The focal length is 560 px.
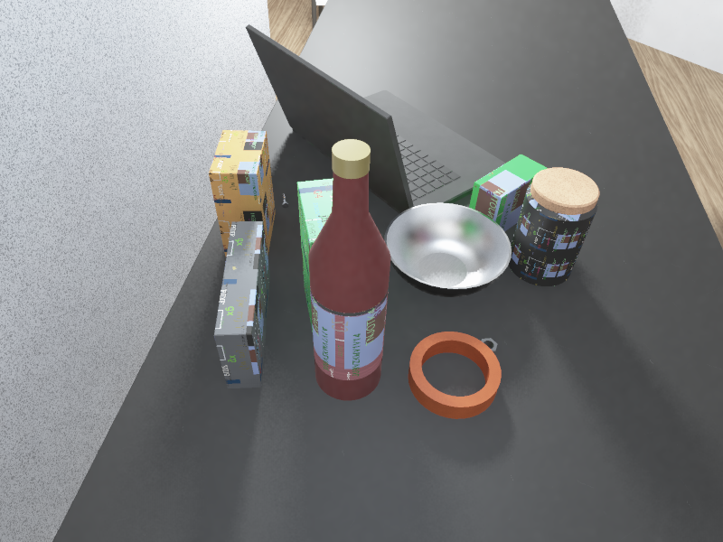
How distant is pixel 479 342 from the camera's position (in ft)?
2.15

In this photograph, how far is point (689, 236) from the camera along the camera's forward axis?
0.84 m

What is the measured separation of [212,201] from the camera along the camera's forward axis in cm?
142.7

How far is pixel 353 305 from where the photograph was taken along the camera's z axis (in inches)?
20.12

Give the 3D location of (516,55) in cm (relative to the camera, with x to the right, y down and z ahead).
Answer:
(34.6, -48.2, 125.6)

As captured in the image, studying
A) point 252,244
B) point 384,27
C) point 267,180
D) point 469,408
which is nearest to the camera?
point 469,408

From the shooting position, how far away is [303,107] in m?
0.88

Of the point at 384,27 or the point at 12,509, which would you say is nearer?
the point at 12,509

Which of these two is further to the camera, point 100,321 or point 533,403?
point 100,321

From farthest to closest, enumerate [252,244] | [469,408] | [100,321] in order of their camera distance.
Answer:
[100,321], [252,244], [469,408]

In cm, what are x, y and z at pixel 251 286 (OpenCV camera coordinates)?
(-11.9, 1.7, 60.9)

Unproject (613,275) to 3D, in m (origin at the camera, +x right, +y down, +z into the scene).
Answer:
(0.346, 0.007, 0.773)

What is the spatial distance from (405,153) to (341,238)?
0.51 meters

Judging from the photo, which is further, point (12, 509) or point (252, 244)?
point (12, 509)

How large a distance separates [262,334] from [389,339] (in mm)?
154

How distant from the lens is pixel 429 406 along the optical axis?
2.012ft

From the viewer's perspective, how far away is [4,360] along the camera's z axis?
0.74 metres

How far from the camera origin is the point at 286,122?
40.65 inches

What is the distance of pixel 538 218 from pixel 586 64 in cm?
72.7

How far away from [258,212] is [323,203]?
0.16 meters

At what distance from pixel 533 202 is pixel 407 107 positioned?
1.489 ft

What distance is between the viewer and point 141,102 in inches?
39.90

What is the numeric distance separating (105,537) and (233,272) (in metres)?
0.28
